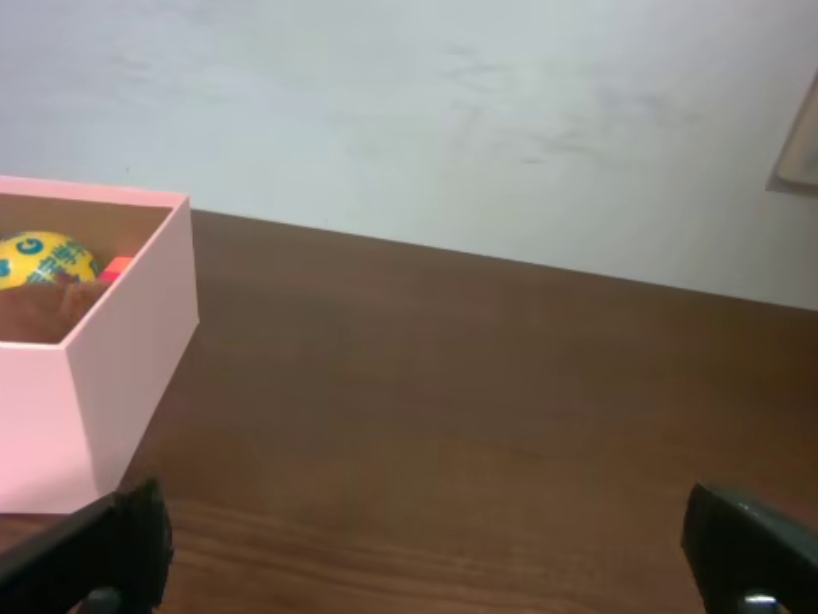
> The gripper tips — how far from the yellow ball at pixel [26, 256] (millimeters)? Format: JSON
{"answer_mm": 356}
